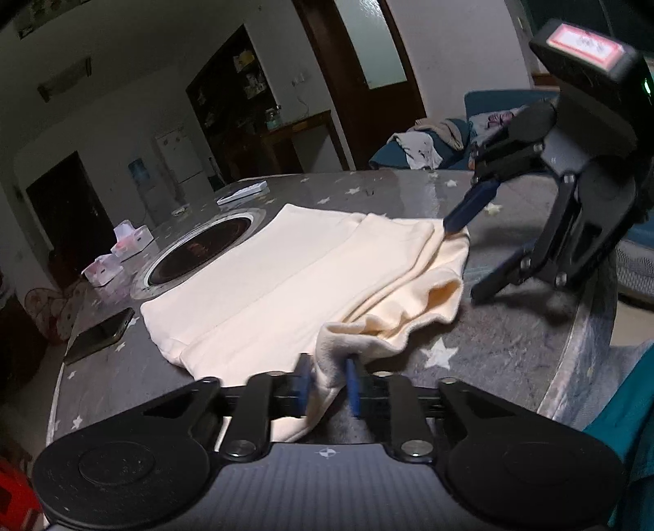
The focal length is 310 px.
[INFO] more distant of the spot at x=248, y=366 / the spot at x=366, y=110: spot at x=366, y=110
[INFO] the spot at x=180, y=97 depth value (inches): 150.2
[INFO] farther from viewpoint the spot at x=561, y=362 vs the spot at x=148, y=501: spot at x=561, y=362
[INFO] the spot at x=196, y=239 vs the spot at x=453, y=181 closest: spot at x=453, y=181
